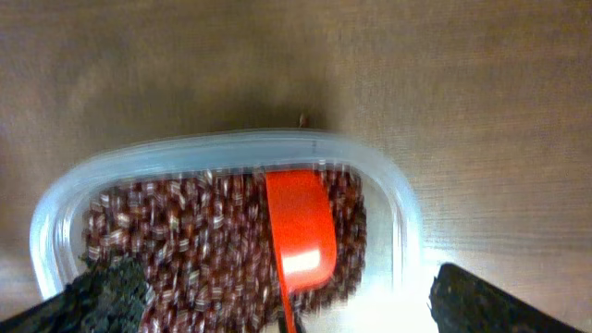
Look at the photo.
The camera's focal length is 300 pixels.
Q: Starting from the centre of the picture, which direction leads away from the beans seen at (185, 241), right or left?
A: Right.
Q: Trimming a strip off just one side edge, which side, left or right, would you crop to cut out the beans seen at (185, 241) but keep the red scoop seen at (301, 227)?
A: Left.
